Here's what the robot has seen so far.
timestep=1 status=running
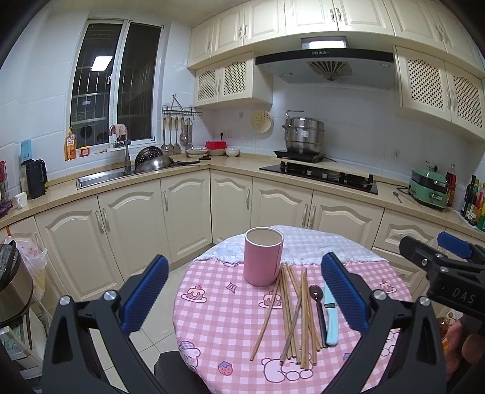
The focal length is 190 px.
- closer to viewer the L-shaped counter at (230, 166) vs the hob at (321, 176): The hob
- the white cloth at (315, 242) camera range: 54 cm
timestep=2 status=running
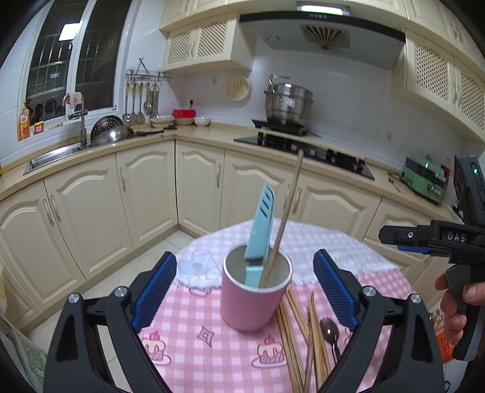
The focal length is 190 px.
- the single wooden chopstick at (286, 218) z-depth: 23 cm
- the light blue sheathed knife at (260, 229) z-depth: 23 cm
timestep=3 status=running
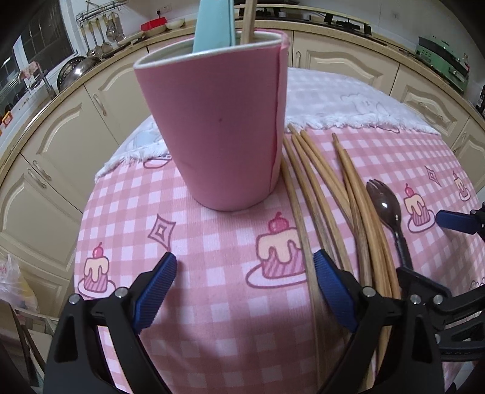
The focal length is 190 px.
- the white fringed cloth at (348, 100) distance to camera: 21 cm
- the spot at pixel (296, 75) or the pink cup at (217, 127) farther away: The spot at pixel (296, 75)
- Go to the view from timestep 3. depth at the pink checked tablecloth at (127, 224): 14 cm
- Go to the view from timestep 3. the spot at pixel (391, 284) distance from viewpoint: 9 cm
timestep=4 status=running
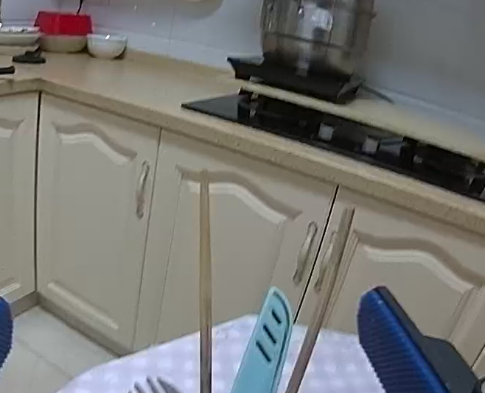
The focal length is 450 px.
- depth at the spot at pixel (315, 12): 96 cm
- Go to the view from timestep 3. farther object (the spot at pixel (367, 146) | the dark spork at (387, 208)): The spot at pixel (367, 146)
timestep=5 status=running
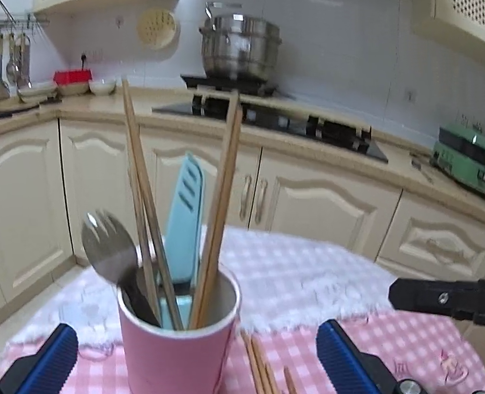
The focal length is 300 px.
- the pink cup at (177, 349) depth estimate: 15 cm
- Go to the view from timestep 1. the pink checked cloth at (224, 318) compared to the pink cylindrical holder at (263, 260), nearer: The pink checked cloth
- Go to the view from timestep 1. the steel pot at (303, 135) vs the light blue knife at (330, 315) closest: The light blue knife
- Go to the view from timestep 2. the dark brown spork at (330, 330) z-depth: 21 cm
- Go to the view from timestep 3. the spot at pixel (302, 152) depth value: 16 cm
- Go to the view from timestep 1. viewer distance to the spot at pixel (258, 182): 116 cm
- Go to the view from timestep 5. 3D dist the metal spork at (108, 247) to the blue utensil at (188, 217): 6 cm
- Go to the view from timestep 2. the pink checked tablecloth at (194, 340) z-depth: 19 cm
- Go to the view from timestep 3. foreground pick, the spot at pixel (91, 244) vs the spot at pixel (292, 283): The spot at pixel (292, 283)
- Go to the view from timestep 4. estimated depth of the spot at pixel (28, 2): 154 cm
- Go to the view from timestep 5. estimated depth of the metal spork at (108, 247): 17 cm
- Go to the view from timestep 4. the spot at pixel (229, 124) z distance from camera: 95 cm
